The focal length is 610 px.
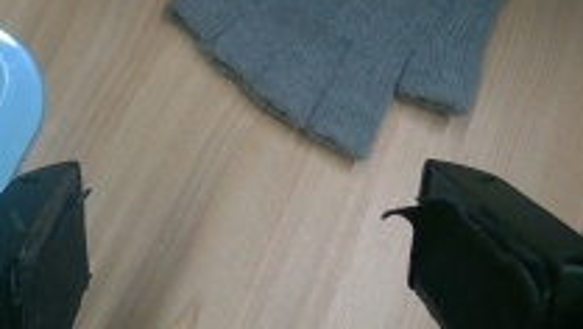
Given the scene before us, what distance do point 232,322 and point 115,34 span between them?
0.373ft

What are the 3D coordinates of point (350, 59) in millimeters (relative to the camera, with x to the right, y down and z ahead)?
(21, -40, 242)

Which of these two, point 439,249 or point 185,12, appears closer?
point 439,249

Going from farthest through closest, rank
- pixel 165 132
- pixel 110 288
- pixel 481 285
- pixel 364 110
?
1. pixel 364 110
2. pixel 165 132
3. pixel 110 288
4. pixel 481 285

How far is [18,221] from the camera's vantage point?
0.08 metres

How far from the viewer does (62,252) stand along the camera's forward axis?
8.8 cm

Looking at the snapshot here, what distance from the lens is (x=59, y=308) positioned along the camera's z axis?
8.7 cm

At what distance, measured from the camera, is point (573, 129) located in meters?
0.27

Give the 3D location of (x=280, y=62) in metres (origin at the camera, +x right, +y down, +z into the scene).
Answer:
(-0.005, -0.038, 0.232)

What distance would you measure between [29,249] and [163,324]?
0.12m

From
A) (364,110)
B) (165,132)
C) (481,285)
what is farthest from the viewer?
(364,110)

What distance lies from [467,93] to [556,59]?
0.05 metres

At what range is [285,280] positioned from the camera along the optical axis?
0.21 meters

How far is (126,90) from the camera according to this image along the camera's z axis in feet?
0.71

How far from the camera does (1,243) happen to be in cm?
7.5

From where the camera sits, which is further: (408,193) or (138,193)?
(408,193)

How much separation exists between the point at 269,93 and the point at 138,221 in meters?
0.07

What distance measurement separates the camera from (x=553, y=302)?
76 millimetres

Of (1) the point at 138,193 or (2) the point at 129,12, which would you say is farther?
(2) the point at 129,12

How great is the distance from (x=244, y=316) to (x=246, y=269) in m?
0.02

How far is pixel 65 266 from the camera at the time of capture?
0.292ft

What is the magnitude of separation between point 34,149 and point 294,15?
0.11 meters

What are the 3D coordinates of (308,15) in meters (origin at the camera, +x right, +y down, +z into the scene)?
(0.005, -0.058, 0.245)
